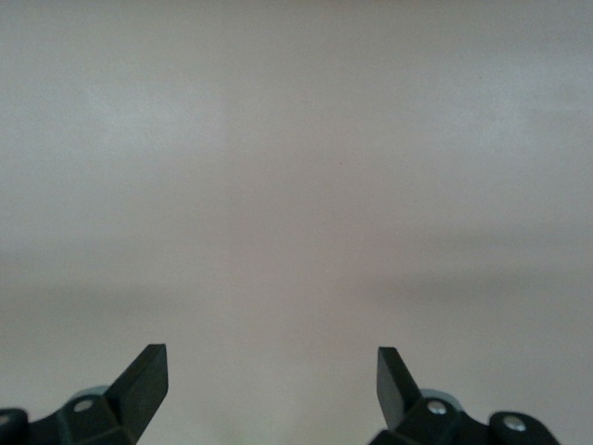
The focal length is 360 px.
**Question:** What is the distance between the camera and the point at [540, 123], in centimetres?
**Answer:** Approximately 52.3 centimetres.

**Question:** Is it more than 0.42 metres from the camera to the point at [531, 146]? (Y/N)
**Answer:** Y.

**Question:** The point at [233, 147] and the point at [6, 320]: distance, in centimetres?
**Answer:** Approximately 49.2 centimetres.

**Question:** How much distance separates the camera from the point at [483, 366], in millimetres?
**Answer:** Approximately 591 millimetres.

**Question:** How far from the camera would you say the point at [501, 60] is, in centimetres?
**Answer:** Approximately 51.0 centimetres.

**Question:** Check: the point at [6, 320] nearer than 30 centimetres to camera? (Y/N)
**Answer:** N.

